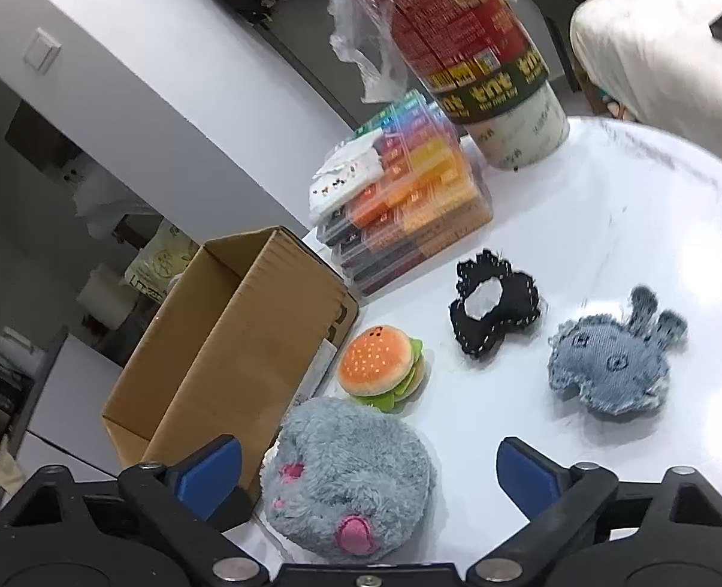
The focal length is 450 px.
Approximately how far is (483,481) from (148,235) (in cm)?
244.3

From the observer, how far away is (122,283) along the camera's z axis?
5.944 ft

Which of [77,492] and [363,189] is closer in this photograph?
[77,492]

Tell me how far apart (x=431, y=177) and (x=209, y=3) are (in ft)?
4.871

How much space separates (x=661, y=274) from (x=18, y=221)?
2.530 m

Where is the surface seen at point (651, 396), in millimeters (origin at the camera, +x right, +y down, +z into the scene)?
(126, 42, 160)

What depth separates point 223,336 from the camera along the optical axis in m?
0.281

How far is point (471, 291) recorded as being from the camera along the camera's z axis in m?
0.276

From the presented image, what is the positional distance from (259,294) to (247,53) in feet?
4.463

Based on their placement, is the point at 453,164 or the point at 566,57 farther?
the point at 566,57

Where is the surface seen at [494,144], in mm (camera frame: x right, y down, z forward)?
(107, -122, 337)

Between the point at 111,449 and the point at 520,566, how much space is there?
6.122 ft

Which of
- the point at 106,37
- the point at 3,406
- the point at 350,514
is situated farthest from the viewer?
the point at 3,406

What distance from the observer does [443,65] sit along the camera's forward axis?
0.292m

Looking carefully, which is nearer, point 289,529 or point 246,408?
point 289,529

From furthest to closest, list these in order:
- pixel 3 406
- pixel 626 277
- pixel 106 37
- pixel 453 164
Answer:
pixel 3 406 > pixel 106 37 > pixel 453 164 > pixel 626 277

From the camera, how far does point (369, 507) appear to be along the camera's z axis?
0.572 ft

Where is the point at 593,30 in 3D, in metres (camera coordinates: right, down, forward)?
(0.602, -0.710, 0.914)

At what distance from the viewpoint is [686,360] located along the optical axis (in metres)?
0.168

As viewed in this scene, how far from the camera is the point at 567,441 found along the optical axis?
188 mm

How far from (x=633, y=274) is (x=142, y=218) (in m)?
2.437

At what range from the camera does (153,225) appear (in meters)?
2.235

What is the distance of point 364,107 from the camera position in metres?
1.785
